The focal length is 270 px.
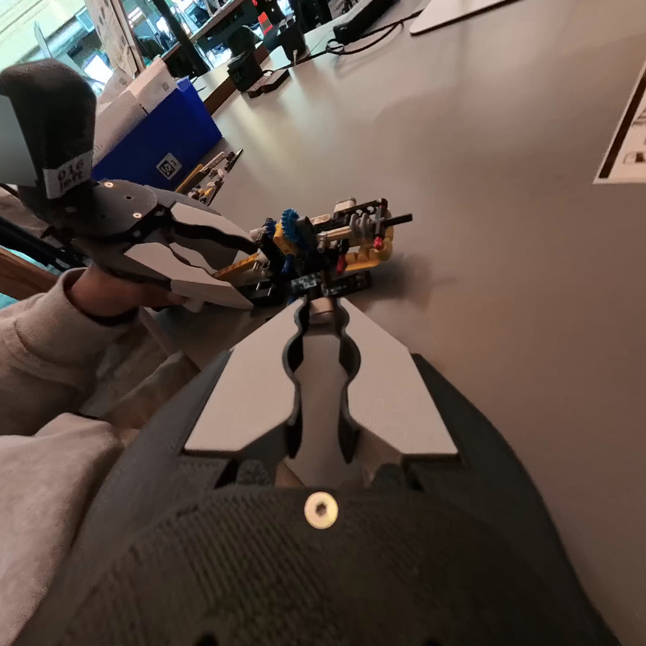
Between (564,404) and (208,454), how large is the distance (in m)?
0.141

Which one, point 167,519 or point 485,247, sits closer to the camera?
point 167,519

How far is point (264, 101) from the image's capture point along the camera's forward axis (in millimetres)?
564

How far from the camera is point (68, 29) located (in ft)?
13.139

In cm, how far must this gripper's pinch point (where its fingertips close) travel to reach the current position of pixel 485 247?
10.8

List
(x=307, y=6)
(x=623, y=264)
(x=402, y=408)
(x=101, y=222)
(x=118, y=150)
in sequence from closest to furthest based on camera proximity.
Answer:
1. (x=402, y=408)
2. (x=623, y=264)
3. (x=101, y=222)
4. (x=118, y=150)
5. (x=307, y=6)

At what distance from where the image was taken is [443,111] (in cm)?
26.1

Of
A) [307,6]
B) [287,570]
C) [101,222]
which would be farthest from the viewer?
[307,6]

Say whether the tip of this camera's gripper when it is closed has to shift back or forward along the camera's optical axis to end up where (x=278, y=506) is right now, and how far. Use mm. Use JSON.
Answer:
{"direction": "back", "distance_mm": 102}

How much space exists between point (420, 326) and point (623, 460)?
9.6 cm

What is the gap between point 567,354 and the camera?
12.4 cm

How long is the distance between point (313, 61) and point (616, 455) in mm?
743

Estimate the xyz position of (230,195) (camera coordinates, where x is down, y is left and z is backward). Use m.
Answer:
(-0.187, 0.135, -0.398)

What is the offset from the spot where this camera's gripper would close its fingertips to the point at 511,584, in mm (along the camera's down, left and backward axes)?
(55, -29, 111)

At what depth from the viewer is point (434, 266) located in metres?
0.181

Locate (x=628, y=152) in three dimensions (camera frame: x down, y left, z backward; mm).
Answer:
(-99, -178, -158)

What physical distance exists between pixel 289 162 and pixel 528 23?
0.278m

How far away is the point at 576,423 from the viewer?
0.112m

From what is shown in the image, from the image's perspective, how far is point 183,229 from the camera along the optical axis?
239 millimetres

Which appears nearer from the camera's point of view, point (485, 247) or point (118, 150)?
point (485, 247)

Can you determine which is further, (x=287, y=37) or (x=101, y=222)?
(x=287, y=37)

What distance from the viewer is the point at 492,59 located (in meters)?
0.267

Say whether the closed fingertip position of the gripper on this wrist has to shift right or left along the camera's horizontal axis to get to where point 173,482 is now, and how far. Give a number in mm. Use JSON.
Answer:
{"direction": "left", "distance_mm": 32}

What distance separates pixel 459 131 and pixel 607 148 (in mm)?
108

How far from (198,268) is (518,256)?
8.69 inches

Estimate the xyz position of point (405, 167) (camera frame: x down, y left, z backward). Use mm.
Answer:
(-141, -75, -245)

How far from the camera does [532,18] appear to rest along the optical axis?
0.886ft
